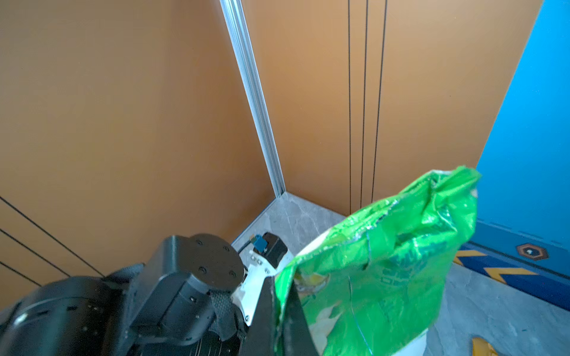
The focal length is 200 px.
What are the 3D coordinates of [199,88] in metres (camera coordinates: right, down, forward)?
(-0.229, -0.231, 0.586)

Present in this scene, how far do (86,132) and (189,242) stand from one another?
0.447m

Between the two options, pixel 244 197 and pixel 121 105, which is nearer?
pixel 121 105

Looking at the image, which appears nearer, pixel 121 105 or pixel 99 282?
pixel 99 282

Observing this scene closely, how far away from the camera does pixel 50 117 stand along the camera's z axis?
15.23 inches

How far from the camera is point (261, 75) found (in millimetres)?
677

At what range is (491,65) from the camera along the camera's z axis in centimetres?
33.5

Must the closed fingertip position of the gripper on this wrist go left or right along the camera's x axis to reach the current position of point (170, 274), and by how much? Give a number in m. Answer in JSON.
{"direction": "left", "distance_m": 0.072}

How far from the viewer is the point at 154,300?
0.134m

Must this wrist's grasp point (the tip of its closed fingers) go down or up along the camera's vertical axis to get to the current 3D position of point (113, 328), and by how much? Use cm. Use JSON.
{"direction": "down", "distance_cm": 6.3}

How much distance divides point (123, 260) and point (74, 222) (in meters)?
0.154

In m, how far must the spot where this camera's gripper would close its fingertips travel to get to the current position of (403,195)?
0.082

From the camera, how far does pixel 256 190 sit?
86.1 centimetres

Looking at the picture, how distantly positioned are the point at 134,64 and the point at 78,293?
1.569ft

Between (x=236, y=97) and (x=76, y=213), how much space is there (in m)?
0.505

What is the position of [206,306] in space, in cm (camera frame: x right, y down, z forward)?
(-5.2, 9.2, 14.6)

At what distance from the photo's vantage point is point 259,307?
0.239 feet

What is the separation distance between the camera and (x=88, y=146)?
1.435 feet

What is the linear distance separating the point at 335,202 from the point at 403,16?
0.550 meters

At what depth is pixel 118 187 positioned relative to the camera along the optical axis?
0.496m

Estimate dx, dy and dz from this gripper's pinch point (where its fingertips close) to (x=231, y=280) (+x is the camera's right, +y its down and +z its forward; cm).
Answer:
(-3.8, 3.4, 7.2)

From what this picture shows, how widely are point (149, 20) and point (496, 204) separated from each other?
2.858 ft

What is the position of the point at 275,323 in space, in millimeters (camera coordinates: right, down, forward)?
(-1, 50, 71)

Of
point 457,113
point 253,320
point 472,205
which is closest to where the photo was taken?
point 253,320

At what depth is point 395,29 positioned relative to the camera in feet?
1.282

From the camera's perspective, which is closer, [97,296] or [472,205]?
[472,205]

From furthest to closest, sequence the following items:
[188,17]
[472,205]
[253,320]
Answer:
[188,17], [472,205], [253,320]
